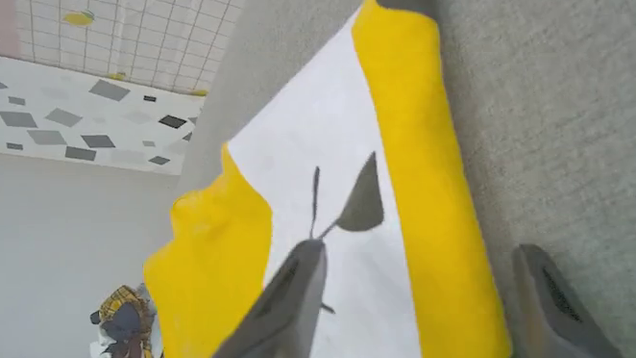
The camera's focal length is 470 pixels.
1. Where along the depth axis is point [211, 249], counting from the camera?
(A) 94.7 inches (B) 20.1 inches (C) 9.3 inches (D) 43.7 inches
C
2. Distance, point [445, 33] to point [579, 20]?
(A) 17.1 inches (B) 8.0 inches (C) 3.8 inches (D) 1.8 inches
D
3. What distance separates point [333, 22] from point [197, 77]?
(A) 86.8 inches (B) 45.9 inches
B
